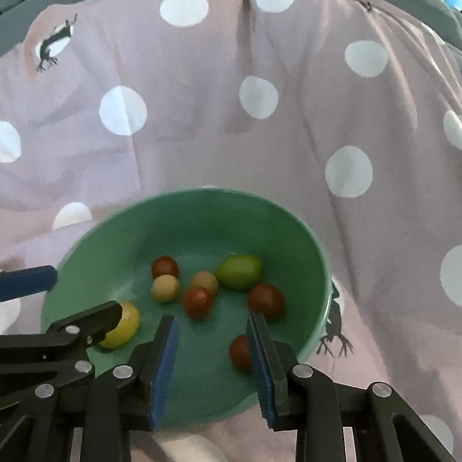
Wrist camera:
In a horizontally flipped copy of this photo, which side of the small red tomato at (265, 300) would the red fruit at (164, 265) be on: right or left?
Right
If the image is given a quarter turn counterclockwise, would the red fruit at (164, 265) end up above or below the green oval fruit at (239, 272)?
Below
